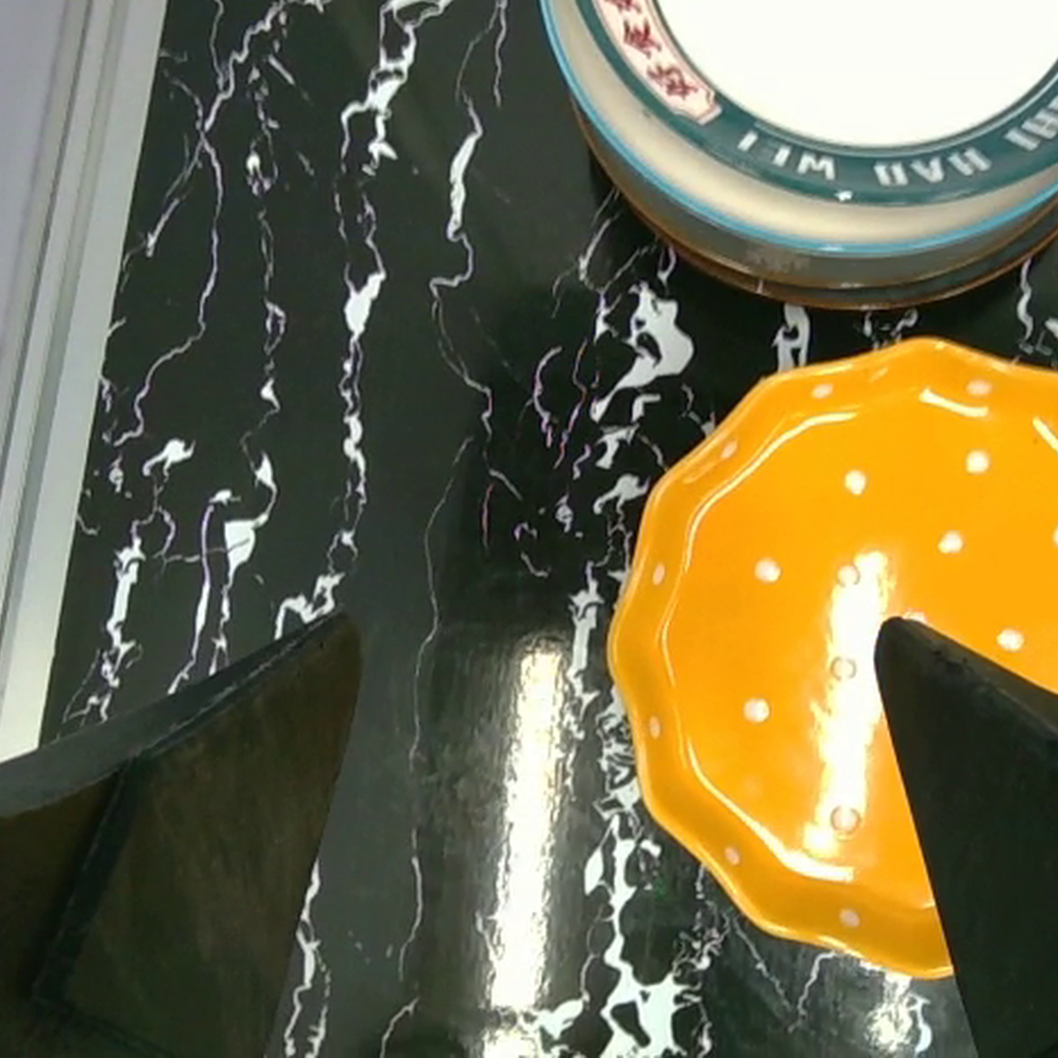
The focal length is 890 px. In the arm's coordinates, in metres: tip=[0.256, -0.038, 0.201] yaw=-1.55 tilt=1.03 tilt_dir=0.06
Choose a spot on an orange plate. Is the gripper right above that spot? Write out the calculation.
Orange plate: pixel (963, 490)
Going straight down, the gripper lands at: (659, 651)
Gap right in the image ≈ 0.099 m
Gap up in the image ≈ 0.053 m
Image right, in the arm's axes = (cos(yaw), sin(yaw)) = (cos(-1.55), sin(-1.55)) = (0.021, -1.000)
Image up, in the arm's axes = (-sin(yaw), cos(yaw)) = (1.000, 0.021)
Move = gap right × image right + gap up × image up = 0.099 × (0.021, -1.000) + 0.053 × (1.000, 0.021) = (0.055, -0.098) m
New position = tip + move = (0.256, -0.038) + (0.055, -0.098) = (0.311, -0.136) m
Length of the move = √(0.055² + (-0.098)²) = 0.112 m
Lined up (within 0.02 m)? 0.112 ≥ 0.02, so no
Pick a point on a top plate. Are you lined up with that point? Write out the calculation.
Top plate: pixel (877, 85)
Going straight down, the gripper lands at: (659, 651)
Gap right in the image ≈ 0.070 m
Gap up in the image ≈ 0.180 m
Image right, in the arm's axes = (cos(yaw), sin(yaw)) = (cos(-1.55), sin(-1.55)) = (0.021, -1.000)
Image up, in the arm's axes = (-sin(yaw), cos(yaw)) = (1.000, 0.021)
Move = gap right × image right + gap up × image up = 0.070 × (0.021, -1.000) + 0.180 × (1.000, 0.021) = (0.181, -0.066) m
New position = tip + move = (0.256, -0.038) + (0.181, -0.066) = (0.437, -0.104) m
Length of the move = √(0.181² + (-0.066)²) = 0.193 m
Lined up (within 0.02 m)? 0.193 ≥ 0.02, so no
